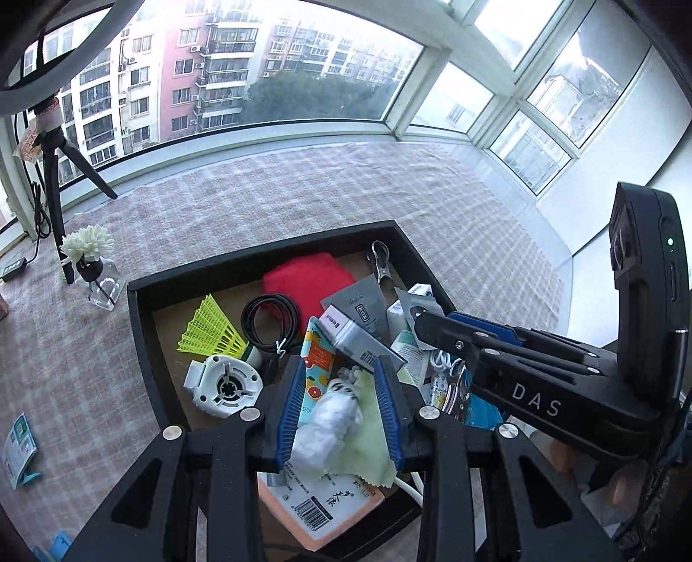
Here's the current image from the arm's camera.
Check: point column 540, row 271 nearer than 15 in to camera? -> No
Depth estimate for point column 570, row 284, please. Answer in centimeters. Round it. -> Approx. 72 cm
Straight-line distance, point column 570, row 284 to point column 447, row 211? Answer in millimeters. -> Approx. 648 mm
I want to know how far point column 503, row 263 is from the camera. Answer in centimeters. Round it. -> Approx. 54 cm
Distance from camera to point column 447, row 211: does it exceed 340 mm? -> Yes
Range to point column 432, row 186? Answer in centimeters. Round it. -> Approx. 59 cm
